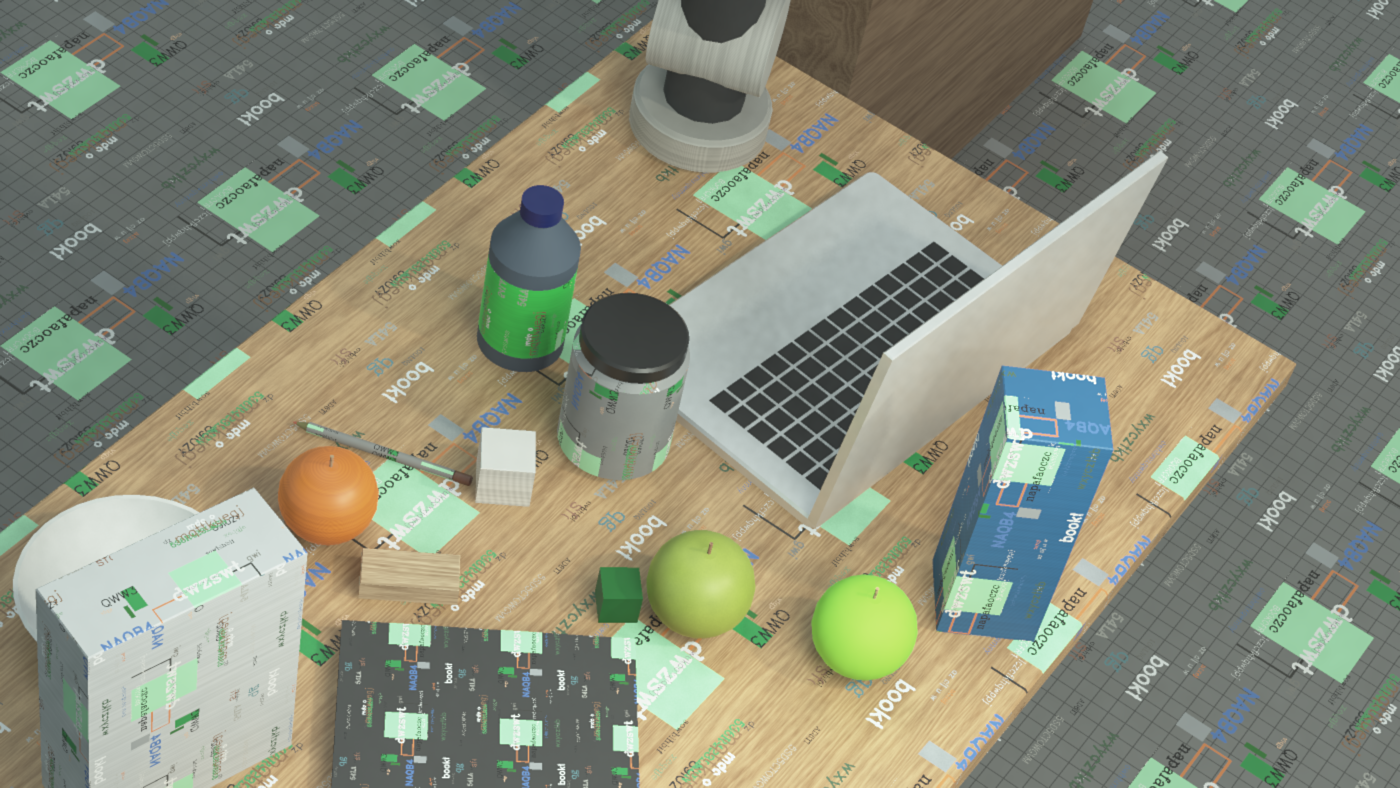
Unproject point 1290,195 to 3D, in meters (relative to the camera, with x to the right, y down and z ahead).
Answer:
(0.735, -0.247, 3.398)

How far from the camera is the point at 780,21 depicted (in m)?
2.105

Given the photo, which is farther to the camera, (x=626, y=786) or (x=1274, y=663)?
(x=1274, y=663)

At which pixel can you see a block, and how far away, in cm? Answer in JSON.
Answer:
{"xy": [505, 467], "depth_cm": 188.5}

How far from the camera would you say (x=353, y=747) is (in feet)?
5.714

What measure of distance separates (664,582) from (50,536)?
405 mm

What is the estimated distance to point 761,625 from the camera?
6.159 ft

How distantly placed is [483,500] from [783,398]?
0.801 ft

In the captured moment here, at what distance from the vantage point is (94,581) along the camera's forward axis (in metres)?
1.566

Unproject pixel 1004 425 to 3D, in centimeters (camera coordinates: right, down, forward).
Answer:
(19.6, 2.0, 175.9)

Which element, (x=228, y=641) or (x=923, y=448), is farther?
(x=923, y=448)

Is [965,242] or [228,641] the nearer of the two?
[228,641]

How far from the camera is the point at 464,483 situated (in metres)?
1.914

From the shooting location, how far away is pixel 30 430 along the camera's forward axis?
2.834 meters

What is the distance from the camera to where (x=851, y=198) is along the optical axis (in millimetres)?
2161

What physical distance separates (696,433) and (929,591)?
0.675 feet

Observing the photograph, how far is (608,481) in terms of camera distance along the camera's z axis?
1.942m

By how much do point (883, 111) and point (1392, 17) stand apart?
100.9cm

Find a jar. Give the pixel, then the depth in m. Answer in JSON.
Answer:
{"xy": [624, 386], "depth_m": 1.868}
